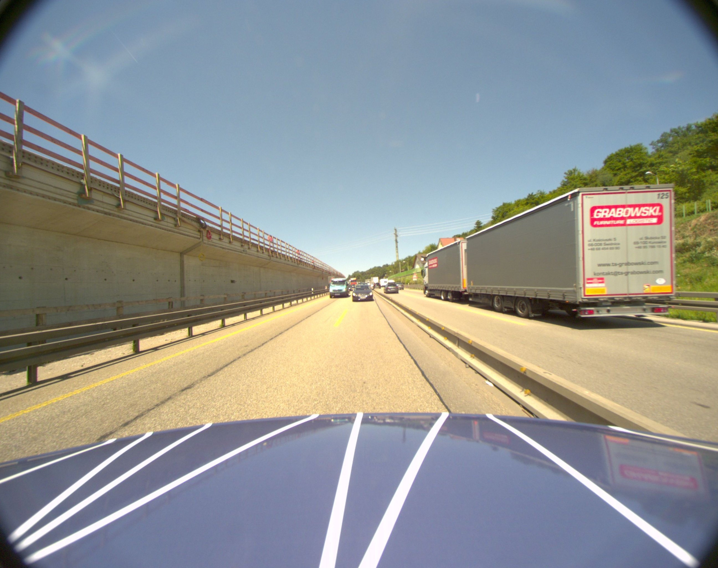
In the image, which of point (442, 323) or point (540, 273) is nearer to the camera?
point (540, 273)

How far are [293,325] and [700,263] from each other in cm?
1185

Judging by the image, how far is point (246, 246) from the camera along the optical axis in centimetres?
1844

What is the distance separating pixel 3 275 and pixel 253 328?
661 cm

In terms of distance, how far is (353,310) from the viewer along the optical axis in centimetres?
1574

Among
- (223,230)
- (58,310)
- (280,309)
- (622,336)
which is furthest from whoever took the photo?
(280,309)

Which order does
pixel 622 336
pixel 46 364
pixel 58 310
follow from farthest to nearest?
pixel 58 310
pixel 622 336
pixel 46 364

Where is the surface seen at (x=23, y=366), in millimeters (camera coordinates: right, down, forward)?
(-5537, 1304, 4138)

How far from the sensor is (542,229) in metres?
8.42

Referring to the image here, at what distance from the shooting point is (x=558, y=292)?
788 centimetres

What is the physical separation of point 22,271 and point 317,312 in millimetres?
10933

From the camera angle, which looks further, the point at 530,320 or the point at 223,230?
the point at 223,230

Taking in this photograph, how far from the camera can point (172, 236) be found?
11.4m

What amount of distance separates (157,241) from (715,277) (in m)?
28.4

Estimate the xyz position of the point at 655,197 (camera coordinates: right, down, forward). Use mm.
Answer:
(6755, -2042, 5766)

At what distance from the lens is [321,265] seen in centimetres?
5033

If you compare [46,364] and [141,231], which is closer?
[46,364]

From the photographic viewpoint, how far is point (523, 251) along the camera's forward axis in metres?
9.44

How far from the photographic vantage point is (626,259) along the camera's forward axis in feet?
18.9

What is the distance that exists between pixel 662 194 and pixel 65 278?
16.7 m

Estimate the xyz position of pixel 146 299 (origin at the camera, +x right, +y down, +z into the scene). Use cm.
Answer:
(-943, 57, 1114)

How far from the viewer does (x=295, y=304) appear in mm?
23001

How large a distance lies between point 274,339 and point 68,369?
4.49 m
